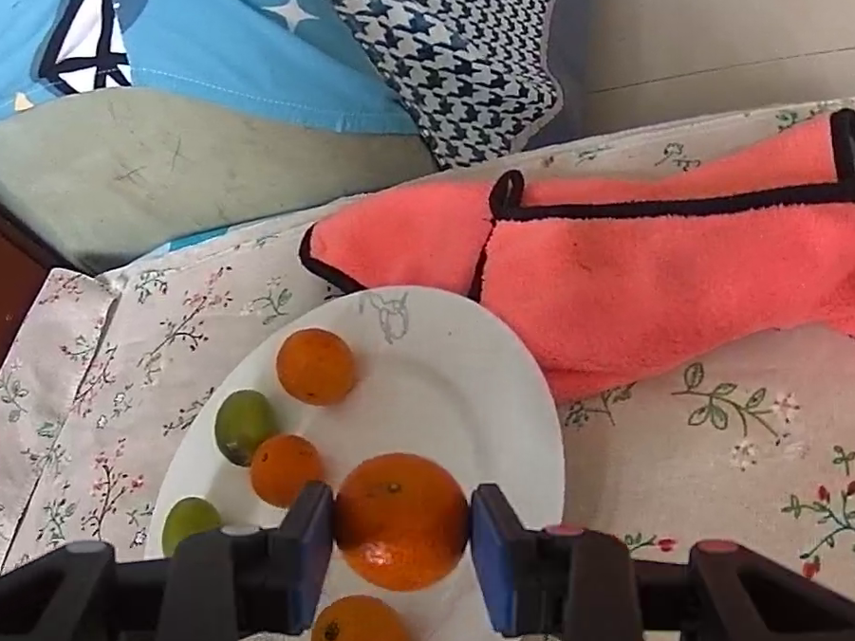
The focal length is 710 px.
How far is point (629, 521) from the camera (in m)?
0.216
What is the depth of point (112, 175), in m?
0.442
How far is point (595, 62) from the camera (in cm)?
87.1
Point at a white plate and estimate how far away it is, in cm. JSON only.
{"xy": [452, 391], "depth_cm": 26.8}
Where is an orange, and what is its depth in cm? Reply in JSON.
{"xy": [399, 510], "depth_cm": 12.8}
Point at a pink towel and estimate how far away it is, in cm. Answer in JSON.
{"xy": [621, 280], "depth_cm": 23.3}
